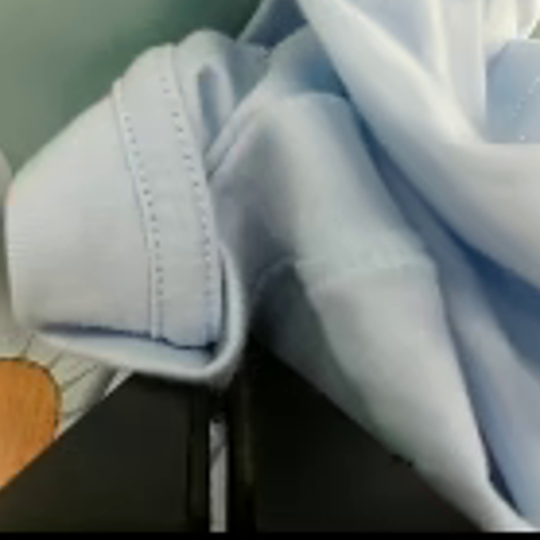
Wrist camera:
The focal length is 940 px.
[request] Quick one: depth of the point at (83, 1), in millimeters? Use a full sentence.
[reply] The point at (83, 1) appears at a camera distance of 160 mm.
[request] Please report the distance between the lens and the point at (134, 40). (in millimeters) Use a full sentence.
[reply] The distance between the lens and the point at (134, 40) is 172 mm.
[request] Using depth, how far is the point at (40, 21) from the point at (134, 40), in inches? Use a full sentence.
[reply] The direct distance between the point at (40, 21) and the point at (134, 40) works out to 0.8 in.
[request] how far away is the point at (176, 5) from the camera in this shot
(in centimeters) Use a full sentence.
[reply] The distance from the camera to the point at (176, 5) is 17.6 cm.
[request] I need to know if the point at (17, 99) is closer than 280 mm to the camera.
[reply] Yep
